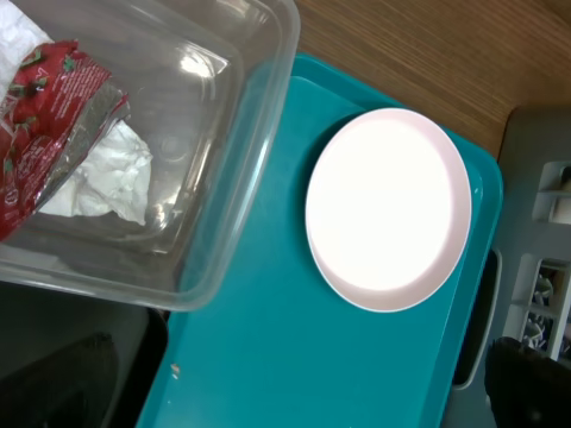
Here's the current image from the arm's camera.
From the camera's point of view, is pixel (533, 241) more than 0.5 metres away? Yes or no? no
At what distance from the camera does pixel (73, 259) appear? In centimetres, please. 27.4 centimetres
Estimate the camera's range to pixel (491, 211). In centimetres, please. 40.7 centimetres
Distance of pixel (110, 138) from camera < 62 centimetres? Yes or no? yes
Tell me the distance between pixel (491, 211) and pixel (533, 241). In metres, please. 0.054 metres
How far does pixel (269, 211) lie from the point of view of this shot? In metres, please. 0.330 metres
